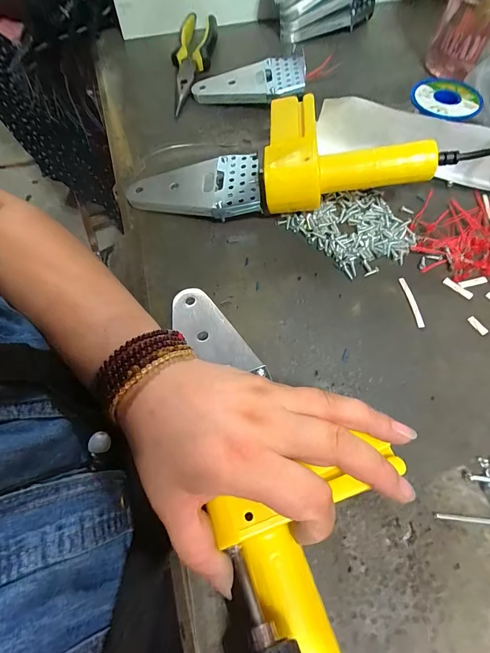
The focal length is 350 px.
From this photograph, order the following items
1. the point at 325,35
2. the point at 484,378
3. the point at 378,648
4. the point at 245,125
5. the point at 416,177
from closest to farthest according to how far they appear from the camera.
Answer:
1. the point at 378,648
2. the point at 484,378
3. the point at 416,177
4. the point at 245,125
5. the point at 325,35

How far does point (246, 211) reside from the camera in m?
0.317

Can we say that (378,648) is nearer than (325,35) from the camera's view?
Yes

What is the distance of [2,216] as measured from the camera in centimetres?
26.7

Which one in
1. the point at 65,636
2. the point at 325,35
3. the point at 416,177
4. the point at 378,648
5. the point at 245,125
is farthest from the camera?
the point at 325,35

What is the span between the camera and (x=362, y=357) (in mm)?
279

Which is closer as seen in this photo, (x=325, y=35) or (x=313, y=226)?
(x=313, y=226)

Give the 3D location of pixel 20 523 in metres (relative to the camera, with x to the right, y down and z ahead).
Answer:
(-0.101, 0.089, 0.157)

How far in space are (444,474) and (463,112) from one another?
12.72 inches

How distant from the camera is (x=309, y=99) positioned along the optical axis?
0.330 m

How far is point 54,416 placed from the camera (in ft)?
0.639

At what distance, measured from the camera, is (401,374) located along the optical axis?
0.897 feet

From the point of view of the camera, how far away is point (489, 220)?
0.342 meters

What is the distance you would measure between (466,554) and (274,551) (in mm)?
128

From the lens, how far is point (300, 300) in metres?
0.302

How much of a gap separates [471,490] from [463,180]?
31.1 centimetres

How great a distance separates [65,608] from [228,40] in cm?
66.1

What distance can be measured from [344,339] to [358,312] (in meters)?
0.029

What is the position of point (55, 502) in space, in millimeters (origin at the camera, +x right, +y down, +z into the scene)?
(-92, 86, 169)

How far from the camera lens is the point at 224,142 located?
383mm

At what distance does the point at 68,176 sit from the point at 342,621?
1022mm

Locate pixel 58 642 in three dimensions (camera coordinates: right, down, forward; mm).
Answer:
(-79, 134, 148)

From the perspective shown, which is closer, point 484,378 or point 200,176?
point 484,378
